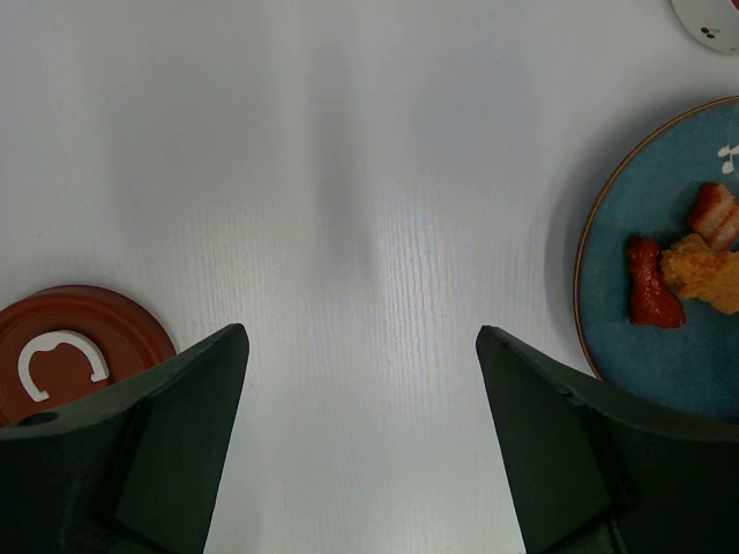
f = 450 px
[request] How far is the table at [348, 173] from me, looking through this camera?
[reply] ~11 inches
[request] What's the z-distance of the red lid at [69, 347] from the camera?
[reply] ~10 inches
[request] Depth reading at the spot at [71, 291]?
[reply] ~10 inches
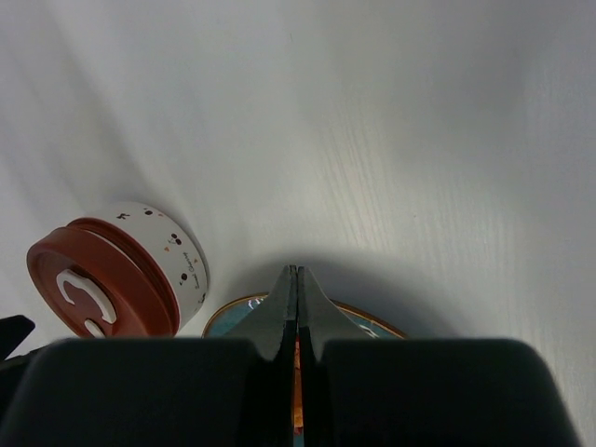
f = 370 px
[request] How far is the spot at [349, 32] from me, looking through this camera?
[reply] ~7 inches
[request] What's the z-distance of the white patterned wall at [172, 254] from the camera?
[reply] ~10 inches
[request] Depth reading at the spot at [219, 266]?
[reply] ~11 inches
